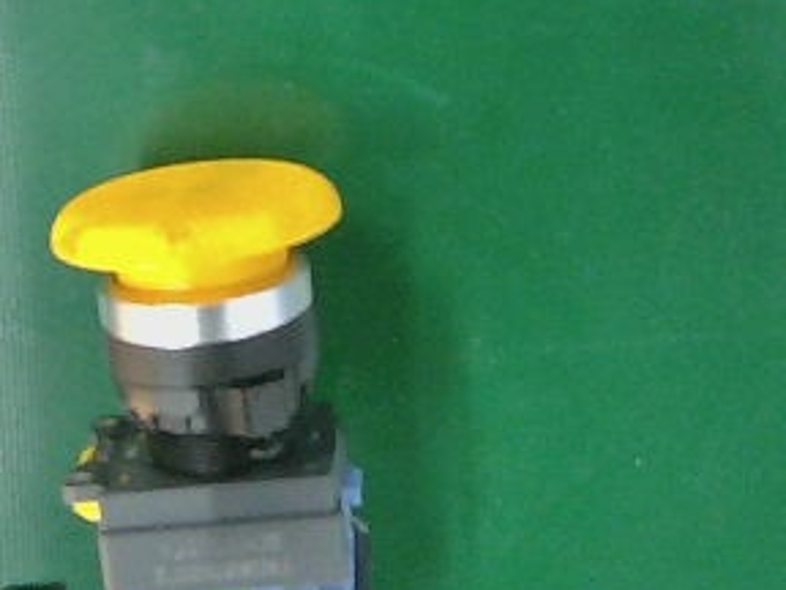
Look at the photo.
Question: What is the distance between the camera and the yellow button at [189, 233] (cm)?
Answer: 16.4 cm

